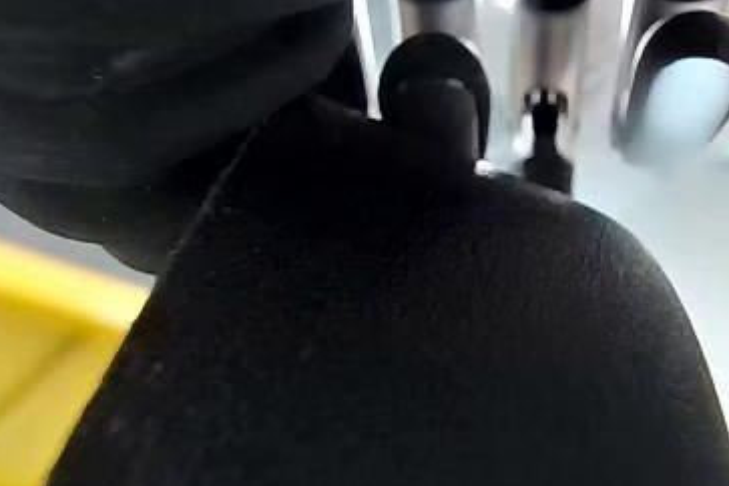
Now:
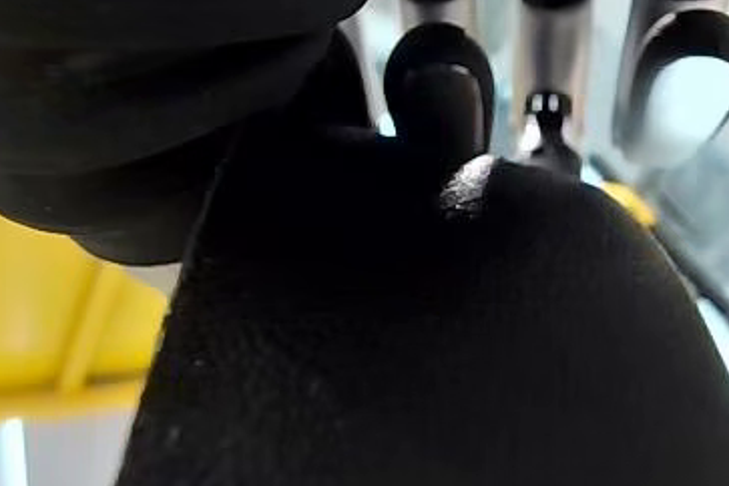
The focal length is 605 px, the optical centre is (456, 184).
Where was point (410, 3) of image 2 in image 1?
on the gripper
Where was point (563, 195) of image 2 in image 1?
on the gripper
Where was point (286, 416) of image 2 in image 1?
on the gripper
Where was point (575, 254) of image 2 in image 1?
on the gripper
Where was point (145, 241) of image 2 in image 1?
on the gripper
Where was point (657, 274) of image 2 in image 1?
on the gripper
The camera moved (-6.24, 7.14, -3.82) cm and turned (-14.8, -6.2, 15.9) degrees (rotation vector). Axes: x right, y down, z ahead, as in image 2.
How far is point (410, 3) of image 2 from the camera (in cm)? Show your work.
Match in image 1: it moves with the camera, so can't triangulate
Estimated depth ~ 11.8 cm
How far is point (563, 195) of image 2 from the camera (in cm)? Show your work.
Match in image 1: it moves with the camera, so can't triangulate
Estimated depth ~ 6.7 cm
